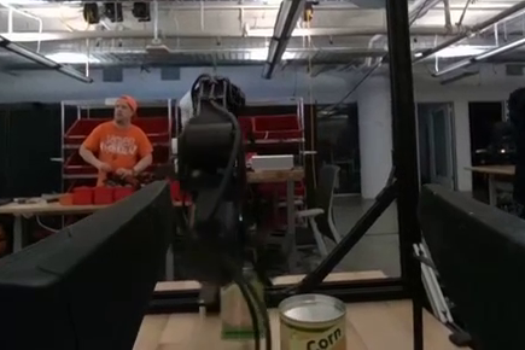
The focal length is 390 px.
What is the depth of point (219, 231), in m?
0.442
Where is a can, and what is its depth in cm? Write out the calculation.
Position in the image: (313, 320)
Edges: (280, 322), (345, 322)
Size in pixels = 345 - 280 = 65 px
True size: about 6.2 cm
Distance = focal length * true size / size in pixels = 390 * 6.2 / 65 = 37.2 cm
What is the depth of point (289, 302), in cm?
41.1
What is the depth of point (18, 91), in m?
4.996
